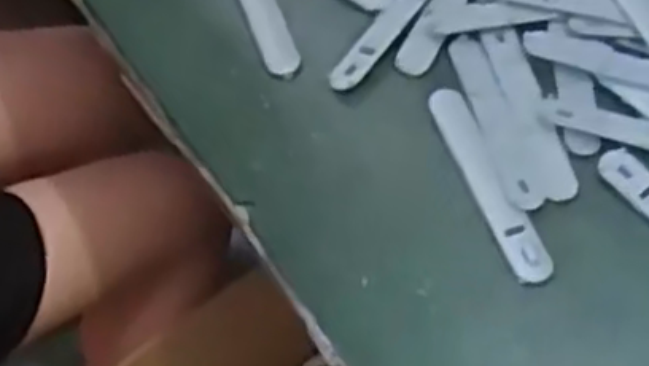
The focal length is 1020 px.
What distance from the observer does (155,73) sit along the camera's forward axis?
460mm

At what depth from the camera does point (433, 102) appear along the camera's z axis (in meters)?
0.433

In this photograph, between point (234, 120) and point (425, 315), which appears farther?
point (234, 120)

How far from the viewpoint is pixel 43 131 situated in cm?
76.8

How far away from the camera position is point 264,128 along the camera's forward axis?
43.6cm

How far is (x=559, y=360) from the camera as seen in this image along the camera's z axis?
36.4cm

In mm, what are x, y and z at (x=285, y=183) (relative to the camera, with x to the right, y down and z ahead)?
(-16, 1, 418)

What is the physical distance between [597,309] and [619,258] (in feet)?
0.078

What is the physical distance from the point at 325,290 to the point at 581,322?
9.7 cm

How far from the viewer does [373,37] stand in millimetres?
454

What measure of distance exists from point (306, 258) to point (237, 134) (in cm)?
6.8

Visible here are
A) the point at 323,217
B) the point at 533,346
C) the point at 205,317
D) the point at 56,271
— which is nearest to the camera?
the point at 533,346

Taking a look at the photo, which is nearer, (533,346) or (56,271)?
(533,346)

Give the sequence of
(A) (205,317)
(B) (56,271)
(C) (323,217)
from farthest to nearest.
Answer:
(A) (205,317)
(B) (56,271)
(C) (323,217)

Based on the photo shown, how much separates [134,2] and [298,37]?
8.2 centimetres

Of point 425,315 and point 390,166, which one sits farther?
point 390,166

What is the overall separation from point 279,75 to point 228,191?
0.064m

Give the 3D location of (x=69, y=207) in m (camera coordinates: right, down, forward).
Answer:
(-0.173, 0.017, 0.701)

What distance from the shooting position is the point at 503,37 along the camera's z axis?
17.59 inches

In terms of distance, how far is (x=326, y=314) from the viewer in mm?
383

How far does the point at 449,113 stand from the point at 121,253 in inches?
13.91

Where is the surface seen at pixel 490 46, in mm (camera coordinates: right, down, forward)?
(72, -59, 445)

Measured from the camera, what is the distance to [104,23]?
0.485 m
